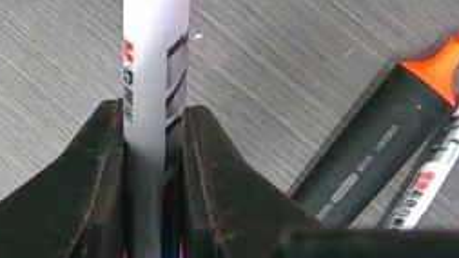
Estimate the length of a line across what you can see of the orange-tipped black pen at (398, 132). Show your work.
Physical size ≈ 2.7 cm
Edge pixels: (366, 102), (418, 150)
Apparent size = √((418 − 366)² + (150 − 102)²) = 71 px
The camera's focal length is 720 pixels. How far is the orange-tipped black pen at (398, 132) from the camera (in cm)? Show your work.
Distance from the camera = focal length × physical size / apparent size = 720 × 2.7 / 71 = 27.4 cm
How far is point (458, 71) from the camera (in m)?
0.290
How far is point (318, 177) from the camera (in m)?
0.282
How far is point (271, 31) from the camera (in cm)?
29.6
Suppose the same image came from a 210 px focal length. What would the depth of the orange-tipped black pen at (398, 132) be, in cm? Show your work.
Distance from the camera = focal length × physical size / apparent size = 210 × 2.7 / 71 = 8.0 cm
